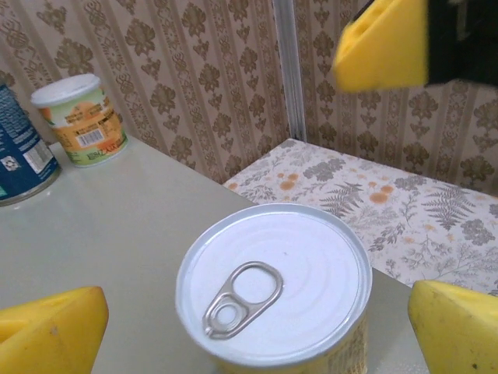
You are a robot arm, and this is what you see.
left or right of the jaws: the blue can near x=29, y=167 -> I'm going with left.
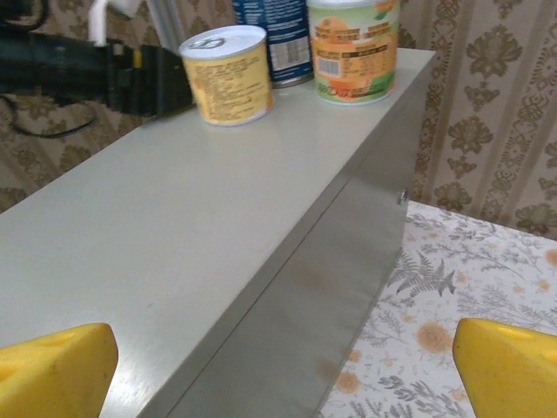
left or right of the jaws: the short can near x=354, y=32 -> I'm going with right.
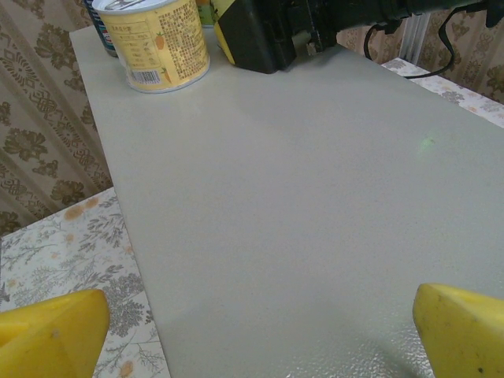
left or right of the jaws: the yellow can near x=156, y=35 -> I'm going with left.
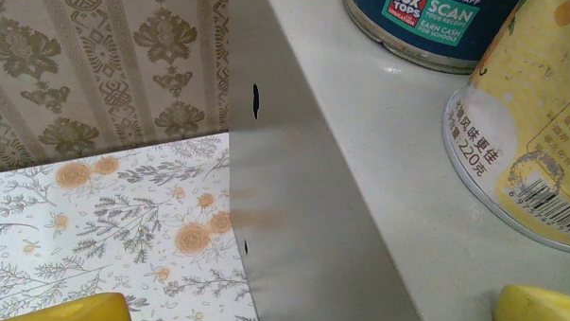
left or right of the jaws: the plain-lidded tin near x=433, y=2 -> I'm going with right.
